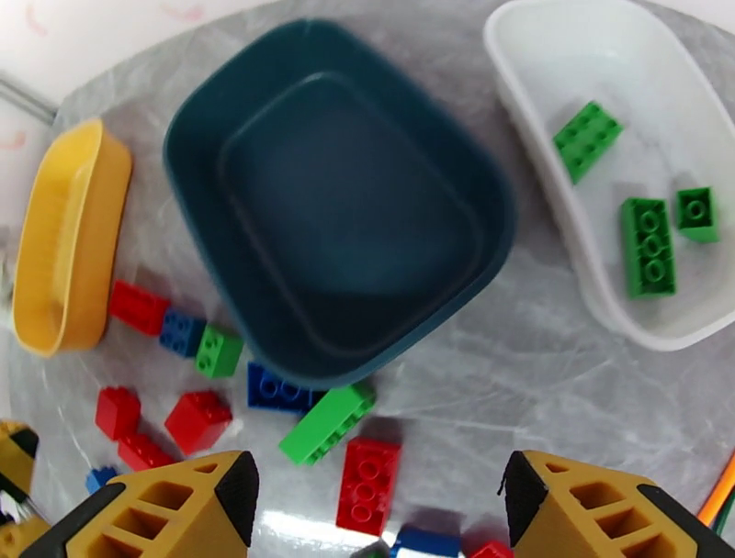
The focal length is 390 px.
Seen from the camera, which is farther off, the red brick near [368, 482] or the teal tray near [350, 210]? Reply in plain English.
Measured from the camera, the farther of the red brick near [368, 482] and the teal tray near [350, 210] is the teal tray.
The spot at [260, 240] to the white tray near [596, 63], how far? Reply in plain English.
The white tray near [596, 63] lies at a distance from the spot at [260, 240] of about 31.0cm.
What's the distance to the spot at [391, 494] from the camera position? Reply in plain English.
Seen from the camera, the spot at [391, 494] lies at a depth of 21.5cm.
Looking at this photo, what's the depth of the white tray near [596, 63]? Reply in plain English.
Along the camera's viewing axis, the white tray near [596, 63] is 24.0cm out.
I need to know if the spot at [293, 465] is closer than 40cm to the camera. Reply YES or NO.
YES.
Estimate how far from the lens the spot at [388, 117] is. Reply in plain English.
From where the picture was taken, the spot at [388, 117] is about 26.7cm away.
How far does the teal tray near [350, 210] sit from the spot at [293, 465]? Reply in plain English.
The estimated distance from the teal tray near [350, 210] to the spot at [293, 465] is 18.5cm.
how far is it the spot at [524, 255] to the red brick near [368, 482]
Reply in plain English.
distance from the spot at [524, 255] to the red brick near [368, 482] is roughly 17.4cm
